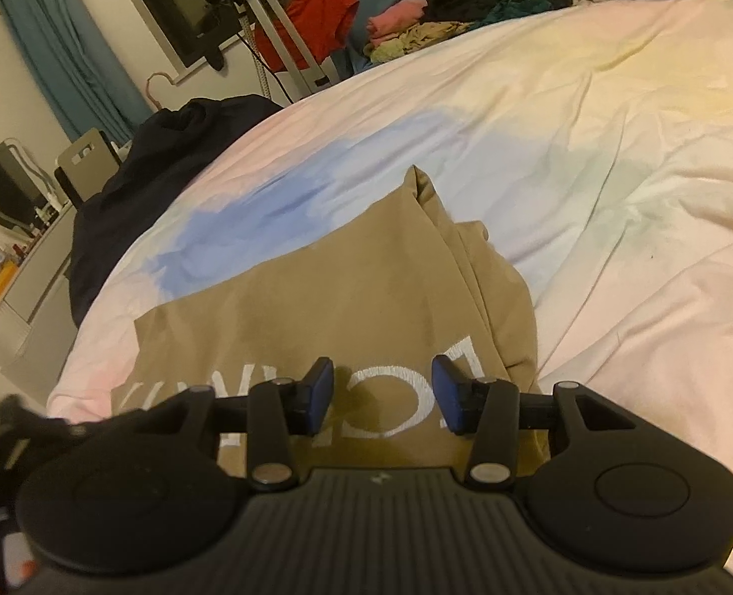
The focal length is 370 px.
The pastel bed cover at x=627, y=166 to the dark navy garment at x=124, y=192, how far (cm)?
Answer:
Around 68.1 centimeters.
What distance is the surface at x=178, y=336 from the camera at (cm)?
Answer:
Close to 22.5 centimeters.
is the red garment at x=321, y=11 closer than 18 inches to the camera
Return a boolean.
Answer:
False
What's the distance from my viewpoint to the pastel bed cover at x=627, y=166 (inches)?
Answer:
I'd estimate 8.4 inches.
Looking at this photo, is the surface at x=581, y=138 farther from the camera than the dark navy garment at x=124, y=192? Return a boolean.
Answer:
False
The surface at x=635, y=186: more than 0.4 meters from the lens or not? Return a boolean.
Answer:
False
